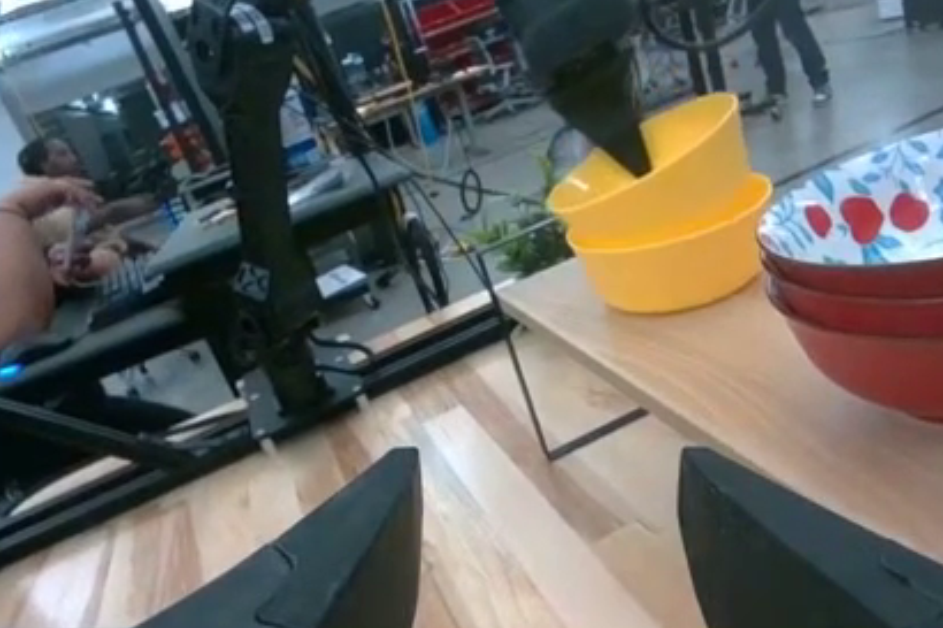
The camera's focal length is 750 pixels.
With respect to the fingers, the yellow mini bowl at x=622, y=210 is located on the right.
Seen from the camera, the yellow mini bowl at x=622, y=210 lies at a depth of 0.405 meters.
